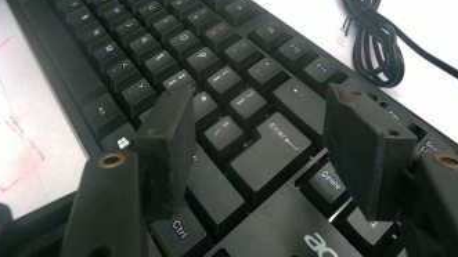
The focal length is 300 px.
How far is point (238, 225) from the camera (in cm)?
11.5
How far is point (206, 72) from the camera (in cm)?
15.8
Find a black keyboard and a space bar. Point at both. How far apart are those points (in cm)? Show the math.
Black keyboard: pixel (139, 26), depth ≈ 18.2 cm
Space bar: pixel (86, 87), depth ≈ 16.0 cm
Offset across the image ≈ 4.3 cm
Depth offset = 18.2 − 16.0 = 2.2 cm
Total distance = √(offset across the image² + depth offset²) = √(4.3² + 2.2²) = 4.8 cm
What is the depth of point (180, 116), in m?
0.081
